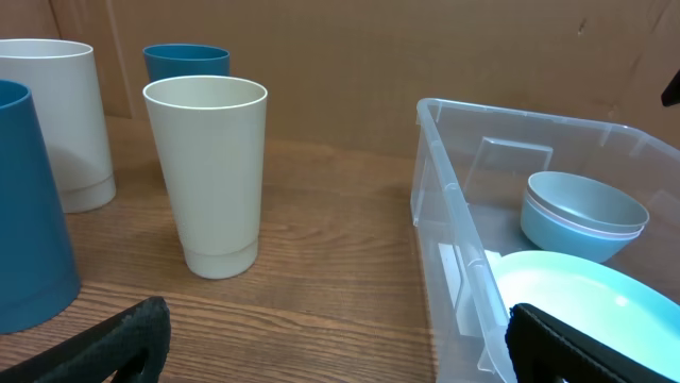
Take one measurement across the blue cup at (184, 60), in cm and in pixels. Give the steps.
True size ≈ 8.4 cm
Endpoints: (145, 63), (229, 57)
Size in the image = sqrt((229 - 145)^2 + (63 - 57)^2) = 84 px
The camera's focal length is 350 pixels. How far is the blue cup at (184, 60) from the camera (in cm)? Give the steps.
Depth = focal length * true size / size in the image = 350 * 8.4 / 84 = 35.0 cm
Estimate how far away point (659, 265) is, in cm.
35.3
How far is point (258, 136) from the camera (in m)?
0.267
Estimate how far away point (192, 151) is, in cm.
24.1
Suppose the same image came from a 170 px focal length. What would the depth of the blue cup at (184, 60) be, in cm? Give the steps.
Depth = focal length * true size / size in the image = 170 * 8.4 / 84 = 17.0 cm
